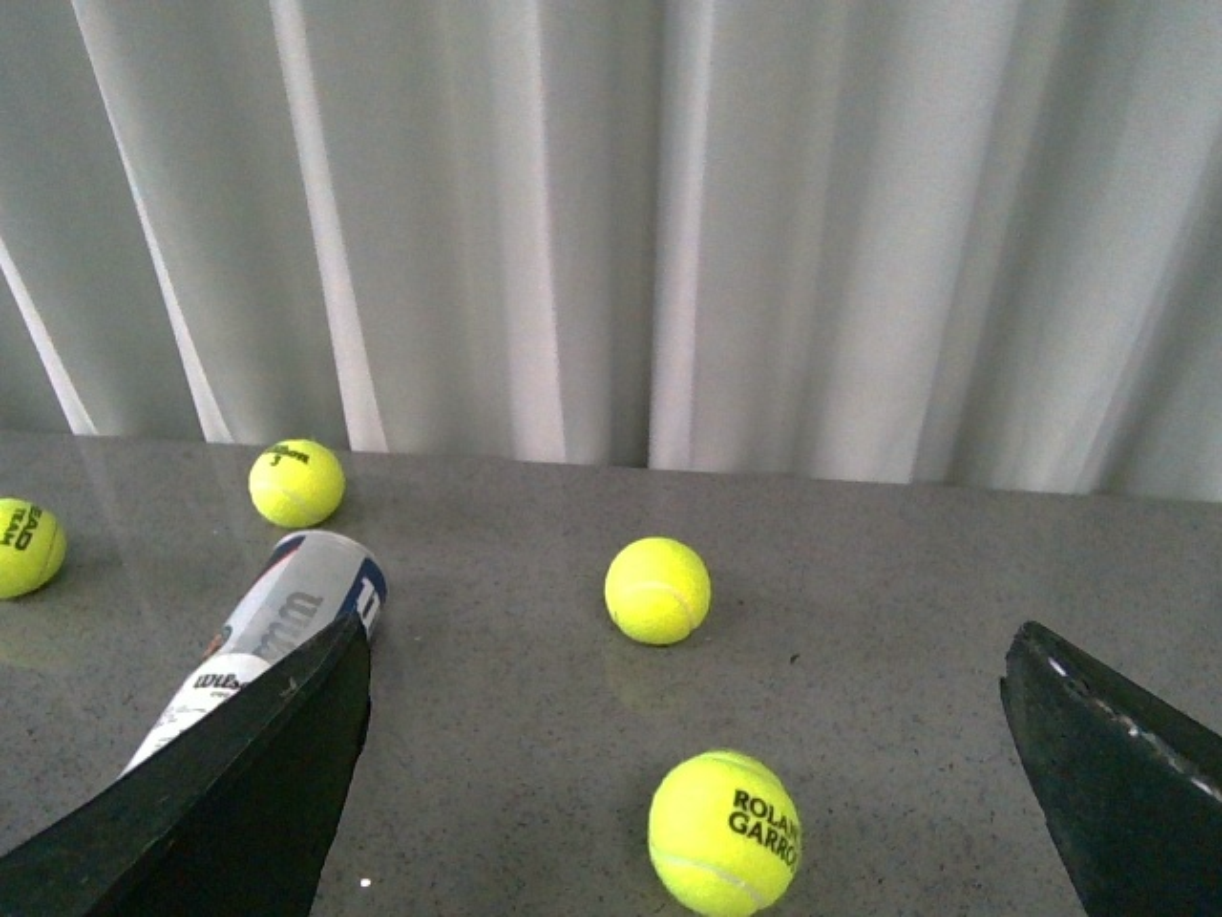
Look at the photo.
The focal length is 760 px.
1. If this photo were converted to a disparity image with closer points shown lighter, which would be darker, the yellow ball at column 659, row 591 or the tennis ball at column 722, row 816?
The yellow ball.
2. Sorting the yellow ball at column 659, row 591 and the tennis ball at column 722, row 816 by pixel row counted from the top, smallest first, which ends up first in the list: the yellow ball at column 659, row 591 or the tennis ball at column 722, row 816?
The yellow ball.
